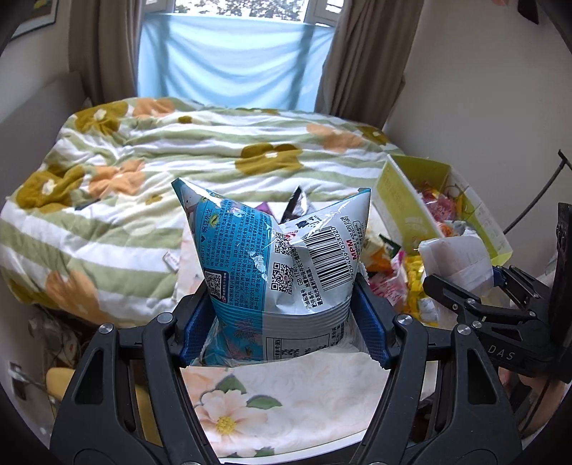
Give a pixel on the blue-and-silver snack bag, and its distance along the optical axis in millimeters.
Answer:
(277, 265), 82 millimeters

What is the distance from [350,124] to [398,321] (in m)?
1.417

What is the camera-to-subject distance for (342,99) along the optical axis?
48.88 inches

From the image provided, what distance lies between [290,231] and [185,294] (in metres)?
0.259

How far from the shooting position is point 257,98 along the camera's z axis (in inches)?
49.88

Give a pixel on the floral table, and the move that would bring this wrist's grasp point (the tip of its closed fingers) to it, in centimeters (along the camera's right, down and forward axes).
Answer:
(286, 404), offset (0.0, 20.0, 7.6)

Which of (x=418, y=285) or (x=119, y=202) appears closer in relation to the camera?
(x=418, y=285)

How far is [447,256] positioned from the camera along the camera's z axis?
0.523 ft

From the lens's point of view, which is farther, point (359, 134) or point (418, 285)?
point (359, 134)

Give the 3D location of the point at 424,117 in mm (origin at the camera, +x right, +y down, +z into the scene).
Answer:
(823, -607, 1011)

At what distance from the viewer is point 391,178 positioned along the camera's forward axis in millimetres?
415

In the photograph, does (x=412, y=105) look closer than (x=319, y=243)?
No

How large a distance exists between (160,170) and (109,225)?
0.934ft

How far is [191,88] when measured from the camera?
1096 millimetres

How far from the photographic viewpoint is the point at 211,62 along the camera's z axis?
1.012 m

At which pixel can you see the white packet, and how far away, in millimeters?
(455, 261), 157 millimeters

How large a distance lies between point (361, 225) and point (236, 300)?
68 millimetres

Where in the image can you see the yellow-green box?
(404,204)

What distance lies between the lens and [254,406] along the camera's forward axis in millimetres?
199

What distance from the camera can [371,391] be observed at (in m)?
0.224

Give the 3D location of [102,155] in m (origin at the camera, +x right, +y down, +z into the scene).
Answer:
(-0.759, -0.265, 0.646)
